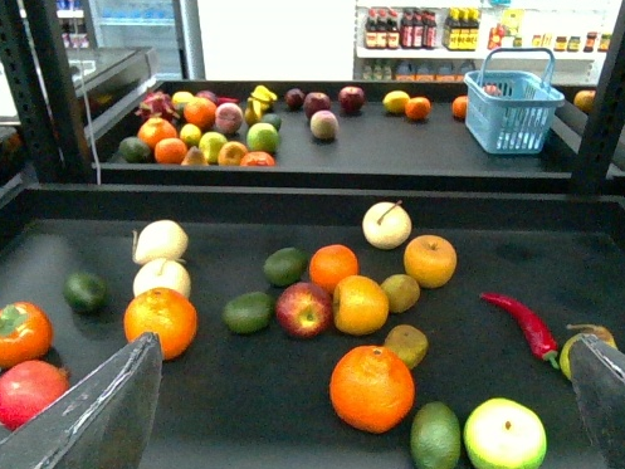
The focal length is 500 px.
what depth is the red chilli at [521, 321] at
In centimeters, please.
Somewhere near 73.2 centimeters.
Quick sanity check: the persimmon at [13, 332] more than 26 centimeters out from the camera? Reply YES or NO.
YES
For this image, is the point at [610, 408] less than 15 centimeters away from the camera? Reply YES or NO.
YES
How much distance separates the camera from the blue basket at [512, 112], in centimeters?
Its depth is about 129.8 centimeters.
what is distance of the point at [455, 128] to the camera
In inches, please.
Somewhere near 59.7 inches.
